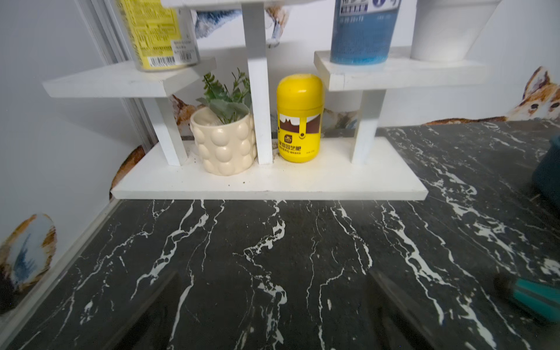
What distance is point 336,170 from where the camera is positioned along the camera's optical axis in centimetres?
30.9

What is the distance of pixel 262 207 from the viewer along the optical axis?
27.7cm

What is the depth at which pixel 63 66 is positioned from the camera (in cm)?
30.2

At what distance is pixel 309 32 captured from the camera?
38.6cm

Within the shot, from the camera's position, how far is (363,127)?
0.293 m

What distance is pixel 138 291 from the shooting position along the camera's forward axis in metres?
0.198

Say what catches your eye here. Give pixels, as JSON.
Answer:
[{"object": "teal handle", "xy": [533, 295]}]

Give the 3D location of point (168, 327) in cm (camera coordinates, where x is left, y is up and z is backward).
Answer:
(4.5, -6.3, -8.4)

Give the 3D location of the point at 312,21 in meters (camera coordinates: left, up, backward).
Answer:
(-0.075, 0.271, -0.377)

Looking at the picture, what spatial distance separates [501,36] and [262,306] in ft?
2.071

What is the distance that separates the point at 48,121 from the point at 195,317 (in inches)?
13.05

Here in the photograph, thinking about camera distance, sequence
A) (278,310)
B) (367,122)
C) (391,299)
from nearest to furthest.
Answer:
(391,299) → (278,310) → (367,122)

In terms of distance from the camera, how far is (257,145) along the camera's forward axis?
1.084 ft

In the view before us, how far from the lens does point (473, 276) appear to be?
0.195 metres

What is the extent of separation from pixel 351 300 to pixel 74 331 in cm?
25.2

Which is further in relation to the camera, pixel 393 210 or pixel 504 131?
pixel 504 131

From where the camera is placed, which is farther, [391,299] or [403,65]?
[403,65]

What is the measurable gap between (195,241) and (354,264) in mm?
186
